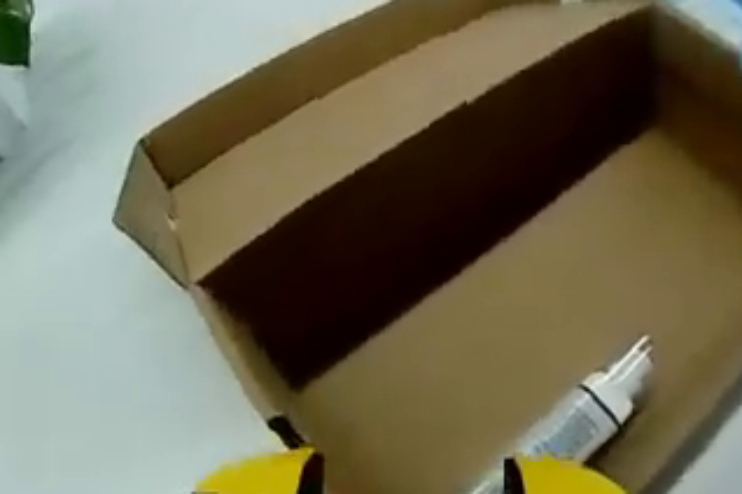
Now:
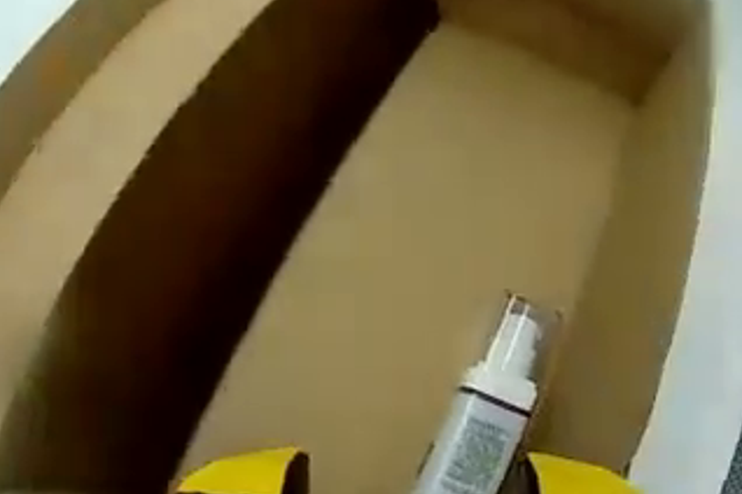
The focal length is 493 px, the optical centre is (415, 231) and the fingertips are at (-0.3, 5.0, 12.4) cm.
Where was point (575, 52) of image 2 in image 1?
out of view
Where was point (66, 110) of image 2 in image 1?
[343, 87]
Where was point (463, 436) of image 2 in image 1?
[566, 418]
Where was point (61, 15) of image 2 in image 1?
[356, 16]
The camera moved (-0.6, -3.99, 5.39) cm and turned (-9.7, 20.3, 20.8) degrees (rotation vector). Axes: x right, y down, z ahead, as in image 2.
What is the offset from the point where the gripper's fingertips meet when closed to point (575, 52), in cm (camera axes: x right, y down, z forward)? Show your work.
In image 1: out of view, so can't triangulate
Depth ≈ 24.0 cm
Right of the camera ≈ 8.5 cm
Down from the camera ≈ -9.5 cm
Offset = (right, down, depth) - fingertips = (8.5, -9.5, 24.0) - (-0.3, 5.0, 12.4) = (8.8, -14.5, 11.6) cm
Between the fingers? no
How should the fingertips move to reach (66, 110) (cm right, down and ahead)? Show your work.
In image 1: (343, 87)
Lens distortion: too large to triangulate
Depth ≈ 21.1 cm
Right of the camera ≈ -18.8 cm
Down from the camera ≈ -6.5 cm
Offset = (right, down, depth) - fingertips = (-18.8, -6.5, 21.1) - (-0.3, 5.0, 12.4) = (-18.5, -11.5, 8.7) cm
Between the fingers? no
